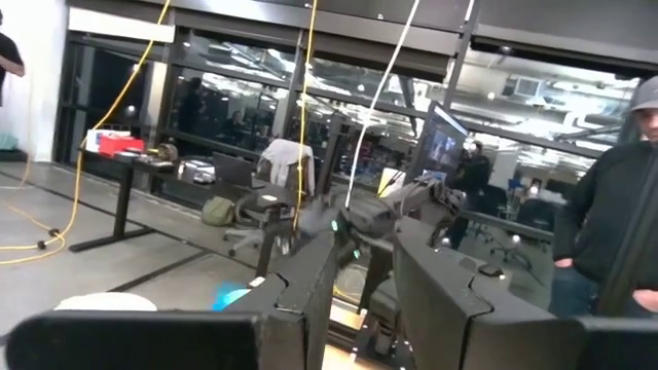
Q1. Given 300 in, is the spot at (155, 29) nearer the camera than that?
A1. Yes.

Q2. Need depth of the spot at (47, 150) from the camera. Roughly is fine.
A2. 432 cm or so.

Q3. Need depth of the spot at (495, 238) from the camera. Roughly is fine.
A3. 345 cm or so.

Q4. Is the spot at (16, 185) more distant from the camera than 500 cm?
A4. No.

